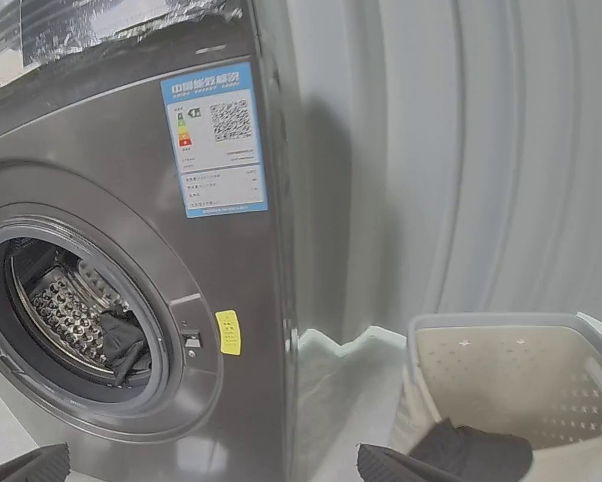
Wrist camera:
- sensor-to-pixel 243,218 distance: 25 centimetres
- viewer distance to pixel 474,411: 61 centimetres
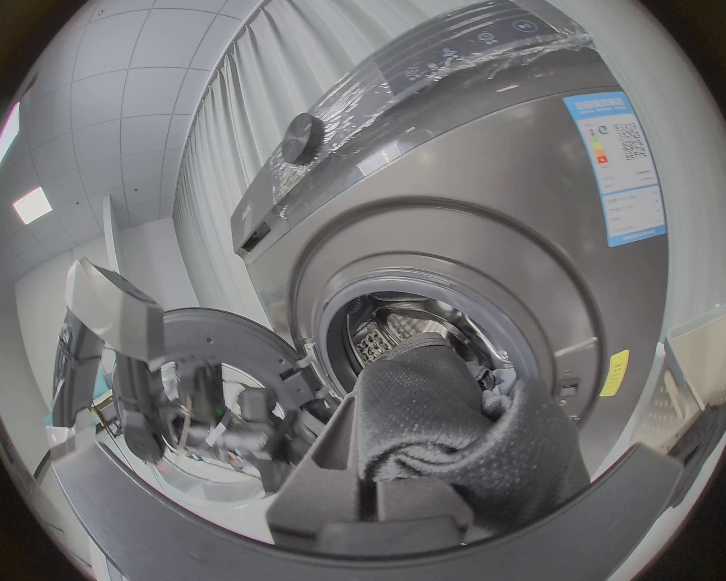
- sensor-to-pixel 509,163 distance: 10 centimetres
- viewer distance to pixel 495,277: 15 centimetres
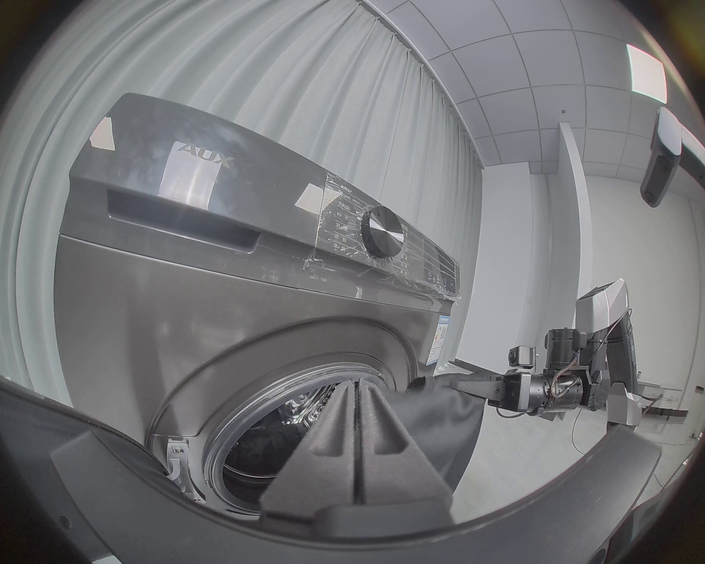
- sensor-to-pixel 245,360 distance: 16 centimetres
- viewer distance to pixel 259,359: 16 centimetres
